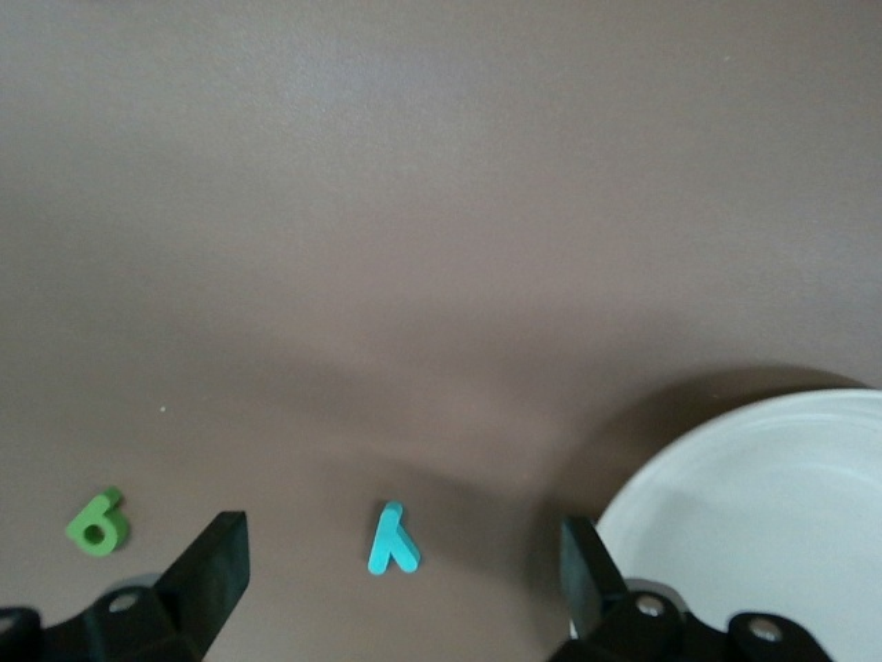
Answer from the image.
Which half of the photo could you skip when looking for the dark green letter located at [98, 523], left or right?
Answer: right
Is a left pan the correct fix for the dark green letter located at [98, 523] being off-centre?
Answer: yes
